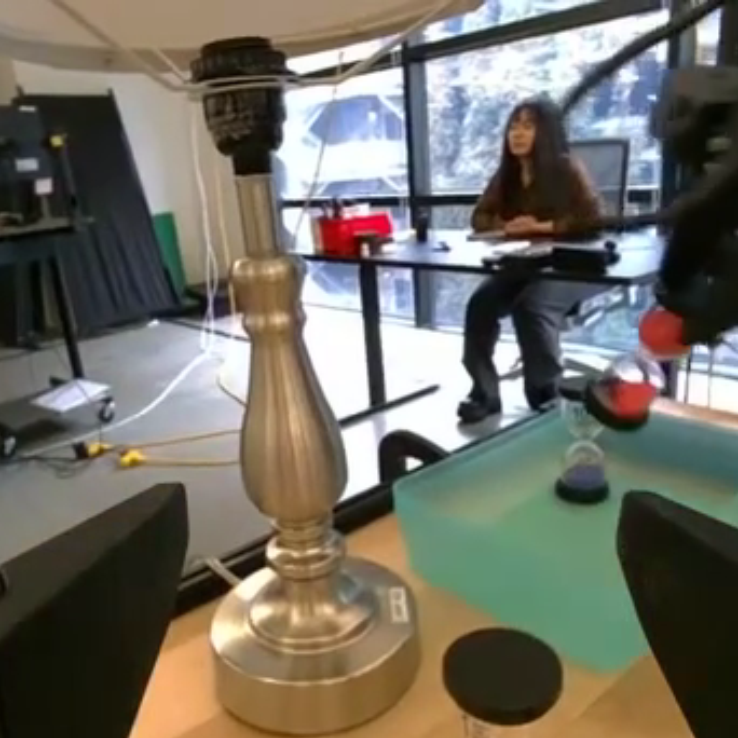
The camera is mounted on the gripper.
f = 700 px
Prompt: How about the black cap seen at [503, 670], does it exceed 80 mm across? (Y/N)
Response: N

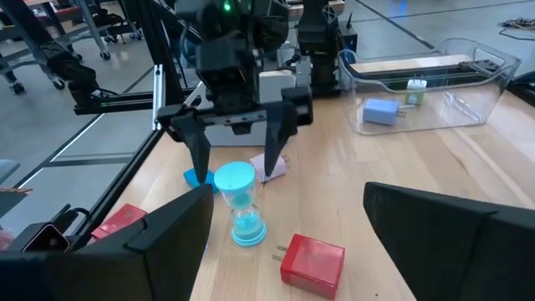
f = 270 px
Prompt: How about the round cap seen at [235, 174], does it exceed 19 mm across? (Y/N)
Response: Y

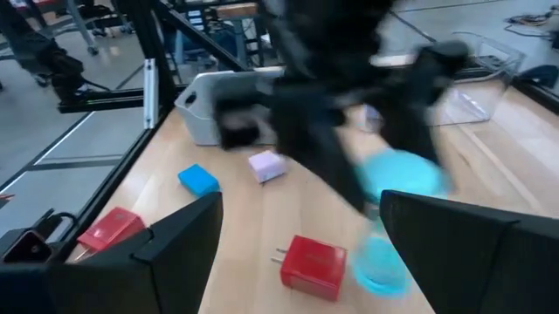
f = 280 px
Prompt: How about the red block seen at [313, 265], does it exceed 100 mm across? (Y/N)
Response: N

